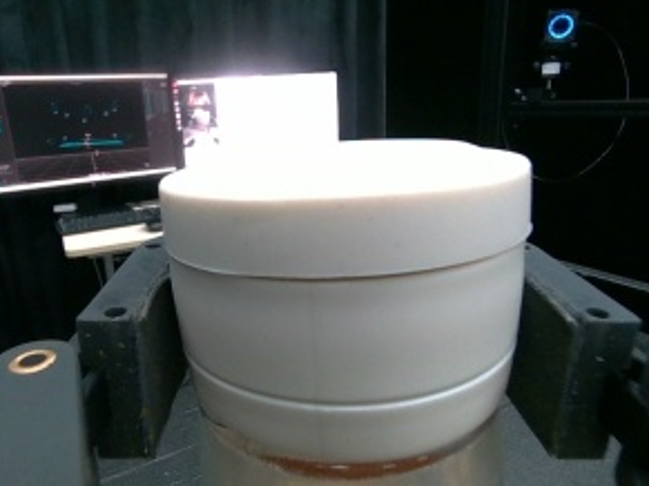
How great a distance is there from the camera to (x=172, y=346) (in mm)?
82

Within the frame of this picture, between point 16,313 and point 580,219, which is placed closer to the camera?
point 580,219

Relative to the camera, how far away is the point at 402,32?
1728 mm

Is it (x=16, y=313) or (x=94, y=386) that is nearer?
(x=94, y=386)

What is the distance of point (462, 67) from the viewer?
1501 millimetres

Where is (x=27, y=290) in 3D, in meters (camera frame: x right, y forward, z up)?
(-1.079, 1.671, -0.175)

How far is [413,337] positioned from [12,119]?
166.0 cm

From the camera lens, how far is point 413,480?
70mm

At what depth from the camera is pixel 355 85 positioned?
77.45 inches

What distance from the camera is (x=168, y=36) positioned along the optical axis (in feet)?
5.417

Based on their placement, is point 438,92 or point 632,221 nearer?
point 632,221

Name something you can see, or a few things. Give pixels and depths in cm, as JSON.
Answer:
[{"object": "keyboard", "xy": [105, 217], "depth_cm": 146.9}, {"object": "wide white lid", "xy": [346, 199], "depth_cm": 5.6}]

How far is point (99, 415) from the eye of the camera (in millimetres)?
68

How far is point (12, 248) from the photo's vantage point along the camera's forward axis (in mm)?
1617

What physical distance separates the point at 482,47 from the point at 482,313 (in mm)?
1416

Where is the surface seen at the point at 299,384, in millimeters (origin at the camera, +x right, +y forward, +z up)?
(-3, 64, -19)

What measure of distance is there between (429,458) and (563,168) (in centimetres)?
135.0

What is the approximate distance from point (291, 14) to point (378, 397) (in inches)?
79.07
